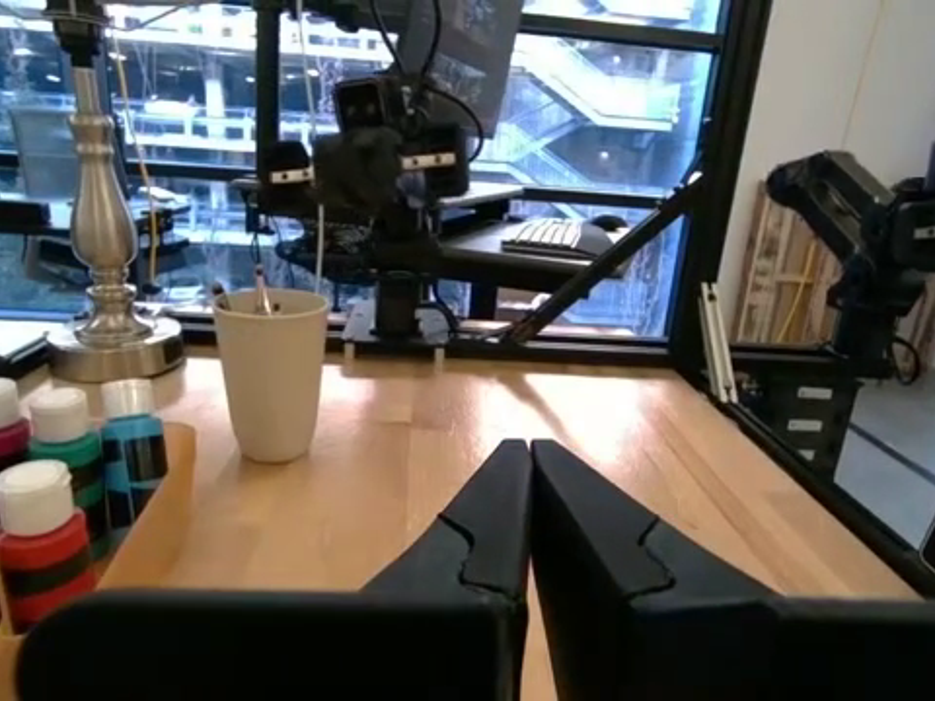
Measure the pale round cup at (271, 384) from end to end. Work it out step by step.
Real size ≈ 13.7 cm
Endpoints: (271, 291), (271, 462)
Size in pixels = 462 - 291 = 171 px
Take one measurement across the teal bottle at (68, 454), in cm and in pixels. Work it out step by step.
Real size ≈ 9.8 cm
Endpoints: (46, 392), (104, 556)
Size in pixels = √((104 - 46)² + (556 - 392)²) = 174 px
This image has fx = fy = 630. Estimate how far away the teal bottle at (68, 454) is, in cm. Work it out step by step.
Depth = focal length × real size / size in pixels = 630 × 9.8 / 174 = 35.5 cm
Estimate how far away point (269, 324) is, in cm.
44.3
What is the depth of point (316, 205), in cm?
57.1
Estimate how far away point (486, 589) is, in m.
0.06
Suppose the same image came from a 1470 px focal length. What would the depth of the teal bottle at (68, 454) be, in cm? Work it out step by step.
Depth = focal length × real size / size in pixels = 1470 × 9.8 / 174 = 82.8 cm
